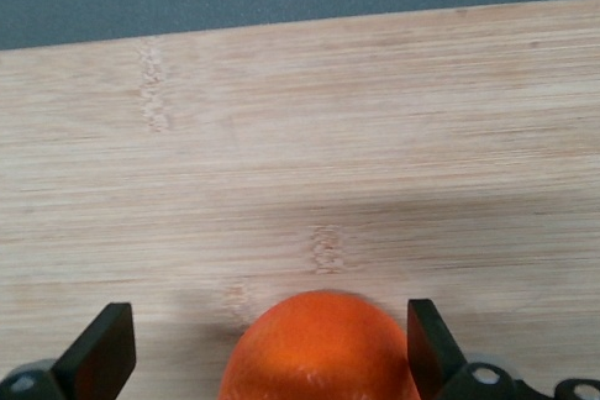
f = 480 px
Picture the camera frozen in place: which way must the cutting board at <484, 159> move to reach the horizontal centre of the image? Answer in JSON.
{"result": "left"}
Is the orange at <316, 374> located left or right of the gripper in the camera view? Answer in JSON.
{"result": "right"}
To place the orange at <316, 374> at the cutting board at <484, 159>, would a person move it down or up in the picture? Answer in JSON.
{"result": "up"}
